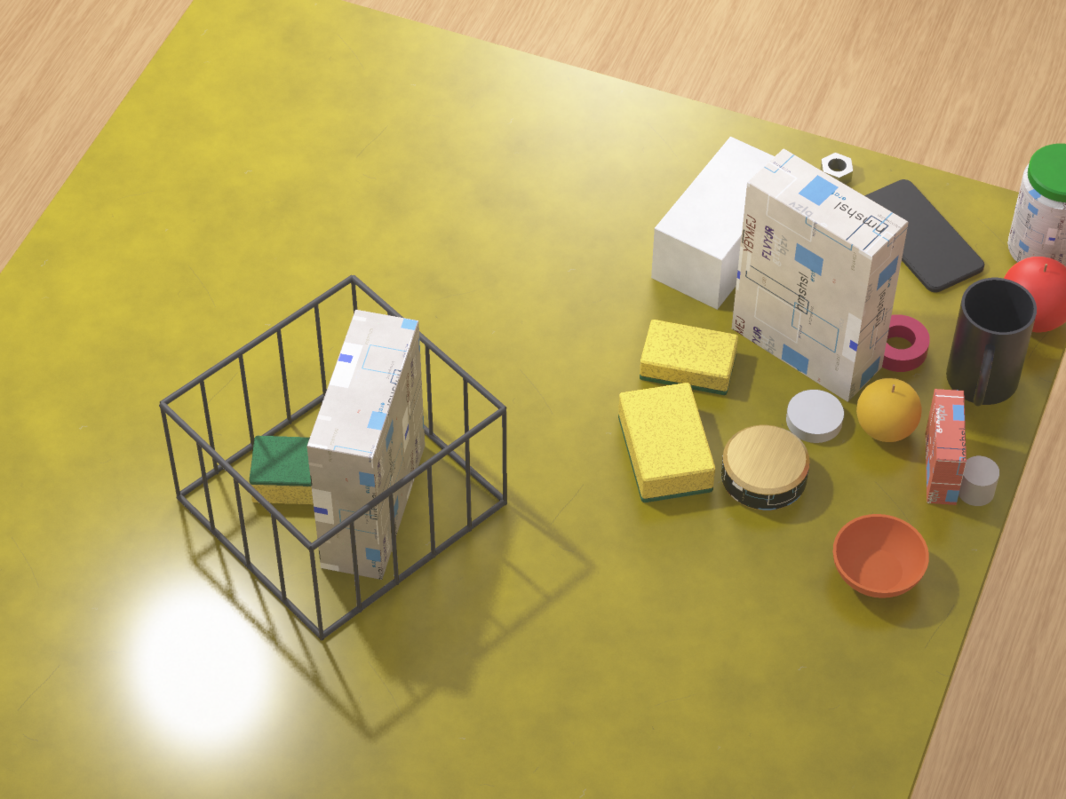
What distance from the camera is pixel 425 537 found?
2406 mm

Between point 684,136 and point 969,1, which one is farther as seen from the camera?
point 969,1

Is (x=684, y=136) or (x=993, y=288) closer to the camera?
(x=993, y=288)

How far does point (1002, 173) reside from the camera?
143.46 inches

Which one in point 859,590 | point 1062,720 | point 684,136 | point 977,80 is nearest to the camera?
point 859,590

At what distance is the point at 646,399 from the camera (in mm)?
2464

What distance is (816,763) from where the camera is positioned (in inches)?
88.72

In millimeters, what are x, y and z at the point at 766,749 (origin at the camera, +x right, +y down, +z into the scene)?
(213, 320, 2262)

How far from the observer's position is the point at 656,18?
3.845m

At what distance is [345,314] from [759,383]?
0.436 meters

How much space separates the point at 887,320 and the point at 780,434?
6.30 inches

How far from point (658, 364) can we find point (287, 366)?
0.380 m

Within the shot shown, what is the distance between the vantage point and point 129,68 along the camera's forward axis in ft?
12.373

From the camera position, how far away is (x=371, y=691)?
229.9 centimetres

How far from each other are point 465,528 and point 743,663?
0.992 feet

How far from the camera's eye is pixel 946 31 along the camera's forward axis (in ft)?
12.562

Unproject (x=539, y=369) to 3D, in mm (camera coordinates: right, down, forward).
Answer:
(7, -30, 2535)
